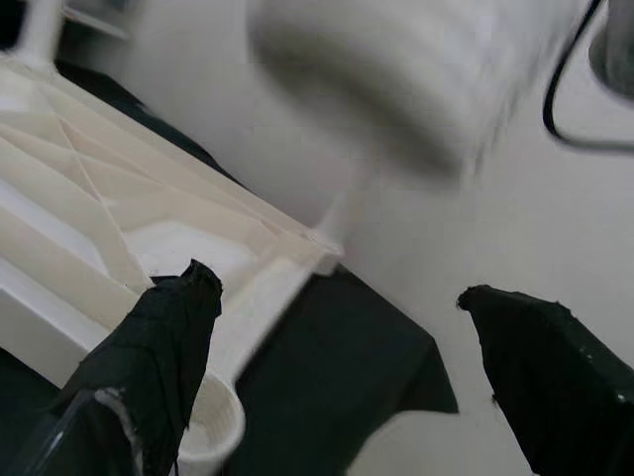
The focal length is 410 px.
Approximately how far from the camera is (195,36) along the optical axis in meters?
0.789

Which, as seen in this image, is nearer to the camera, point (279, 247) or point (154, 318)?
point (154, 318)

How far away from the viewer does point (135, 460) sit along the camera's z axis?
0.210 feet

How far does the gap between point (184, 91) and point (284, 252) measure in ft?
1.677

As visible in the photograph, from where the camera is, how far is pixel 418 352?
510 mm

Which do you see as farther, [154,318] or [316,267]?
[316,267]

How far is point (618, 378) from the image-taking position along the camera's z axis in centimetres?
6.2

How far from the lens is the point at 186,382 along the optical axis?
80 millimetres

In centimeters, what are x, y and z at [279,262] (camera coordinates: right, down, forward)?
(-4.9, 2.8, 46.1)

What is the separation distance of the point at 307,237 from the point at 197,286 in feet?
1.423

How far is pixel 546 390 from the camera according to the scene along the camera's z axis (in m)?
0.073

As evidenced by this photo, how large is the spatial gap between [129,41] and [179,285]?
3.125ft

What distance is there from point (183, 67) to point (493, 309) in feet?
2.823

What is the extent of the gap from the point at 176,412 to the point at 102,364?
0.066ft

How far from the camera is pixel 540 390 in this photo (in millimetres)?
74

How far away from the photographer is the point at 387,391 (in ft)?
1.266

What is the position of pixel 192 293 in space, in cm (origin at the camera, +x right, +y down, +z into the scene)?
(-2.7, 1.2, 8.4)

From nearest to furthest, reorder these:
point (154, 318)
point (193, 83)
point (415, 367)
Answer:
point (154, 318), point (415, 367), point (193, 83)

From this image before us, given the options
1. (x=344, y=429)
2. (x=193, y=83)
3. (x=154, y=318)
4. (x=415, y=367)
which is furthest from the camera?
(x=193, y=83)

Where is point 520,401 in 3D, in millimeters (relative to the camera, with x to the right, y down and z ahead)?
(39, 32, 80)

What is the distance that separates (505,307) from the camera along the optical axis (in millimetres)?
86

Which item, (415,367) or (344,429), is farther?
(415,367)
